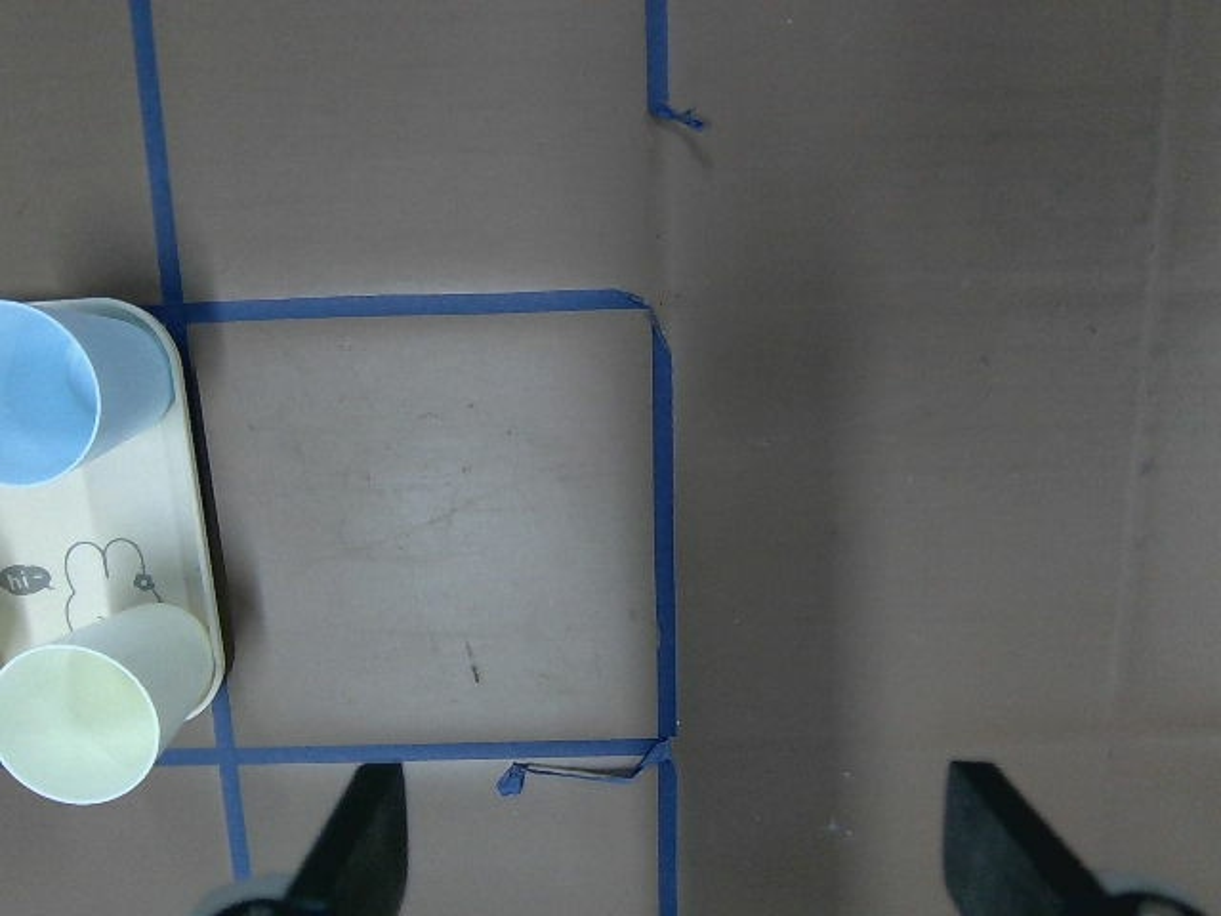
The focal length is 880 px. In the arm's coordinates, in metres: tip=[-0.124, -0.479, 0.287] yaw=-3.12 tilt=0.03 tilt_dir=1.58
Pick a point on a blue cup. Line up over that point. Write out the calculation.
Blue cup: at (60, 392)
Where the gripper would land: (644, 491)
Gap right in the picture ≈ -0.286 m
Gap up in the picture ≈ 0.058 m
Picture right, in the arm's axes = (cos(yaw), sin(yaw)) = (cos(-3.12), sin(-3.12)) = (-1.000, -0.022)
Picture up, in the arm's axes = (-sin(yaw), cos(yaw)) = (0.022, -1.000)
Move = gap right × picture right + gap up × picture up = -0.286 × (-1.000, -0.022) + 0.058 × (0.022, -1.000) = (0.287, -0.052) m
Goal = tip + move = (-0.124, -0.479) + (0.287, -0.052) = (0.163, -0.531) m
Length of the move = √(0.287² + (-0.052)²) = 0.292 m
Lined up already (within 0.02 m)? 0.292 ≥ 0.02, so no
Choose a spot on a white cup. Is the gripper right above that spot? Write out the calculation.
White cup: at (98, 707)
Where the gripper would land: (644, 491)
Gap right in the picture ≈ -0.279 m
Gap up in the picture ≈ -0.101 m
Picture right, in the arm's axes = (cos(yaw), sin(yaw)) = (cos(-3.12), sin(-3.12)) = (-1.000, -0.022)
Picture up, in the arm's axes = (-sin(yaw), cos(yaw)) = (0.022, -1.000)
Move = gap right × picture right + gap up × picture up = -0.279 × (-1.000, -0.022) + (-0.101) × (0.022, -1.000) = (0.277, 0.107) m
Goal = tip + move = (-0.124, -0.479) + (0.277, 0.107) = (0.153, -0.372) m
Length of the move = √(0.277² + 0.107²) = 0.297 m
Lined up (within 0.02 m)? 0.297 ≥ 0.02, so no
